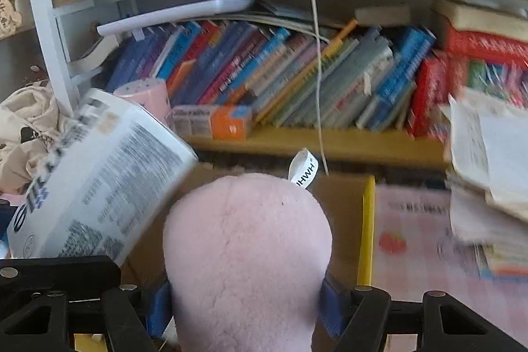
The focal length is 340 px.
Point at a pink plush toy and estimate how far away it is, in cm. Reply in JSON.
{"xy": [249, 267], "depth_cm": 10.9}
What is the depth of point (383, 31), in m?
0.469
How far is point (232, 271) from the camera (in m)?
0.109
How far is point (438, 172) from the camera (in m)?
0.473
